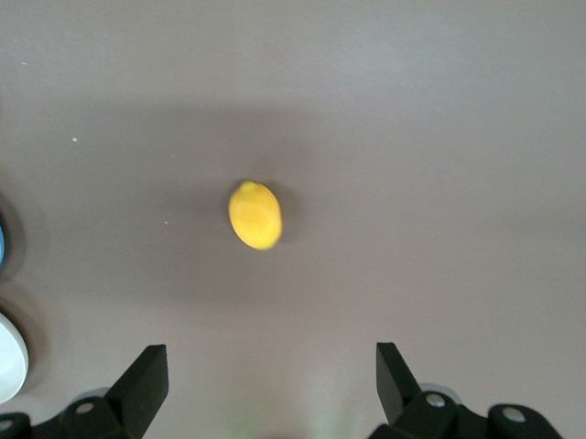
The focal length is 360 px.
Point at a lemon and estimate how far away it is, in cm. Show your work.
Position in the image: (255, 214)
Opposite edges: (232, 192), (279, 239)
Size in pixels = √((279 − 232)² + (239 − 192)²) = 66 px
True size ≈ 8.5 cm
Distance from the camera = focal length × true size ÷ size in pixels = 360 × 8.5 ÷ 66 = 46.4 cm
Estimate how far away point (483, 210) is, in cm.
46.7
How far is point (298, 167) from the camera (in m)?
0.46
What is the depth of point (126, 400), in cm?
11.4
